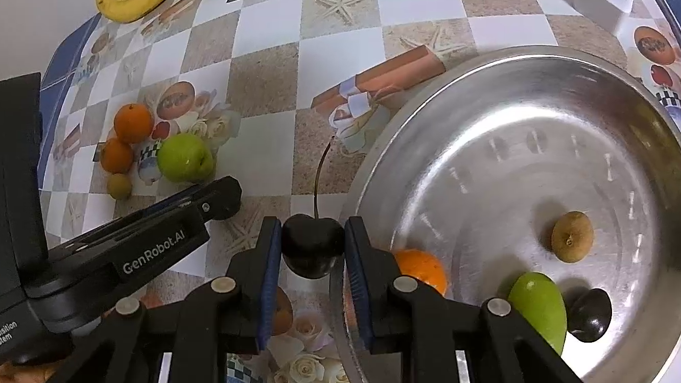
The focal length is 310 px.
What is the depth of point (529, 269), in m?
0.132
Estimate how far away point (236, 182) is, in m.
0.202
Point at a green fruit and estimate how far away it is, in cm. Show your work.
Location: (184, 157)
Opposite edges: (185, 133), (185, 181)
Size in the image = 181 - 133 = 48 px
Actual size ≈ 3.5 cm
Distance from the camera = focal length · actual size / size in the image = 310 · 3.5 / 48 = 22.6 cm
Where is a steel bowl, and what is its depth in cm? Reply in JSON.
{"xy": [530, 134], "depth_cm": 15.4}
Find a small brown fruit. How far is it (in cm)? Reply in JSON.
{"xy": [572, 233], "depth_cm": 11.0}
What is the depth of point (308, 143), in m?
0.211
